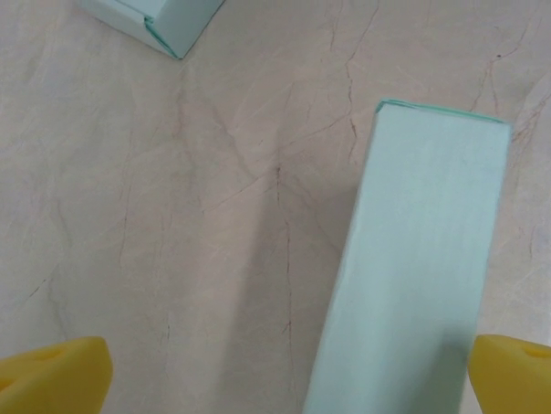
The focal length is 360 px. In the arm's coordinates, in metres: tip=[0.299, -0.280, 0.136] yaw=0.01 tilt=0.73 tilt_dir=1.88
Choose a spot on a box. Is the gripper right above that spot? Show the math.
Box: pixel (169, 25)
Spot straight below the gripper: (302, 349)
Offset right in the image: about -0.104 m
Offset up in the image: about 0.199 m
Image right, in the arm's axes = (cos(yaw), sin(yaw)) = (cos(0.01), sin(0.01)) = (1.000, 0.010)
Image up, in the arm's axes = (-sin(yaw), cos(yaw)) = (-0.010, 1.000)
Move = offset right * image right + offset up * image up = -0.104 * (1.000, 0.010) + 0.199 * (-0.010, 1.000) = (-0.106, 0.198) m
New position = tip + move = (0.299, -0.280) + (-0.106, 0.198) = (0.193, -0.082) m
Distance to move = sqrt((-0.106)^2 + 0.198^2) = 0.225 m
Lined up (within 0.02 m)? 0.225 >= 0.02, so no
